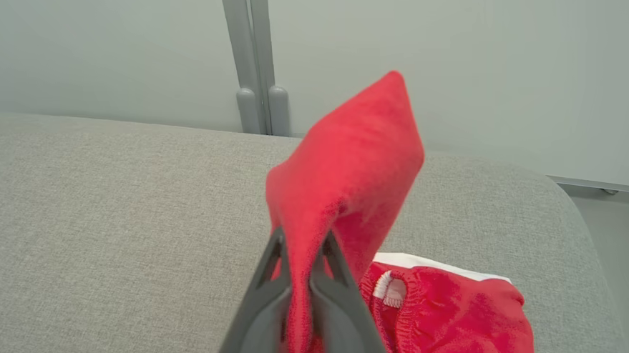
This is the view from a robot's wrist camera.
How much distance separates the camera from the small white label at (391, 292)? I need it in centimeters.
Roughly 25.4 cm
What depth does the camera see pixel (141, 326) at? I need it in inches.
Roughly 10.1 in
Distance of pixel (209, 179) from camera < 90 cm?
Yep
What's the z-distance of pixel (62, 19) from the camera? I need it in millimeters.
Roughly 572 mm
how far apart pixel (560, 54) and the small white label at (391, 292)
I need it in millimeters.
Roughly 490 mm
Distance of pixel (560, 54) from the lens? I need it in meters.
Roughly 0.540 m
